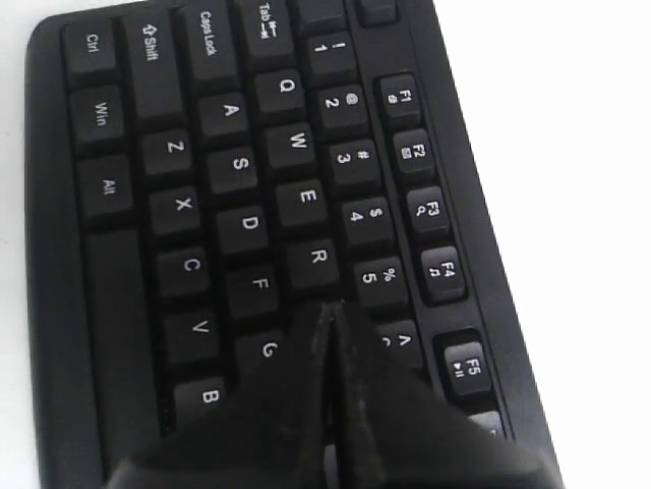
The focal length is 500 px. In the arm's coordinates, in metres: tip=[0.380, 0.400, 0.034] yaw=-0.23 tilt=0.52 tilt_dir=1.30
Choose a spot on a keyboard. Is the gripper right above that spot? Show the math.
Keyboard: at (240, 160)
Going straight down, the gripper lands at: (325, 355)
Error right in the picture ~ -0.027 m
Error up in the picture ~ 0.058 m
Picture right, in the arm's axes = (cos(yaw), sin(yaw)) = (cos(-0.23), sin(-0.23)) = (0.974, -0.228)
Picture up, in the arm's axes = (-sin(yaw), cos(yaw)) = (0.228, 0.974)
Move = error right * picture right + error up * picture up = -0.027 * (0.974, -0.228) + 0.058 * (0.228, 0.974) = (-0.013, 0.063) m
Target = tip + move = (0.380, 0.400) + (-0.013, 0.063) = (0.367, 0.463) m
Length of the move = sqrt((-0.013)**2 + 0.063**2) = 0.064 m
Lined up (within 0.02 m)? 0.064 >= 0.02, so no
